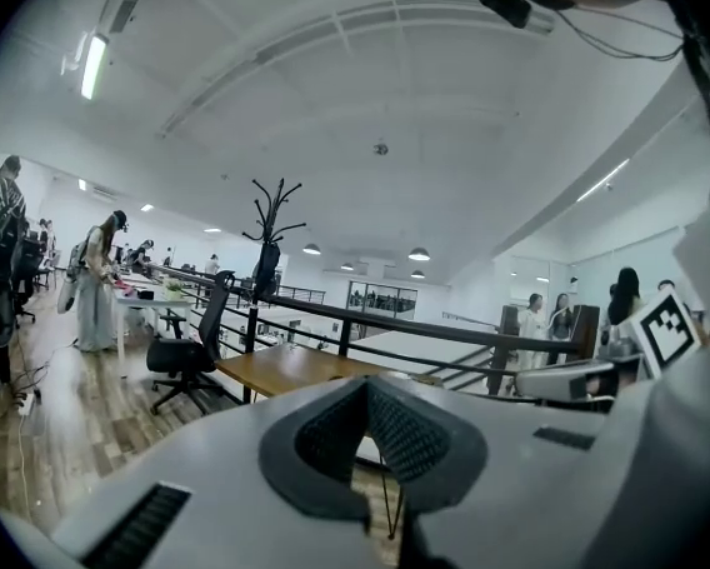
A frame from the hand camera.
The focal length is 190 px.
Q1. What's the camera's distance to point (428, 363) in m? Leave out the unit.
A1. 1.10

Q2. Okay, point (373, 349) versus point (409, 434): which one's closer to the camera?
A2. point (409, 434)

Q3. Now find how far point (313, 140) is from point (209, 183). Report lengths in m. Leave out the unit.
A3. 2.44

Q4. Camera distance of point (466, 163) in m? Leave out the unit.
A4. 2.55

Q5. So which is further, point (313, 140) or point (466, 342)?
A5. point (313, 140)

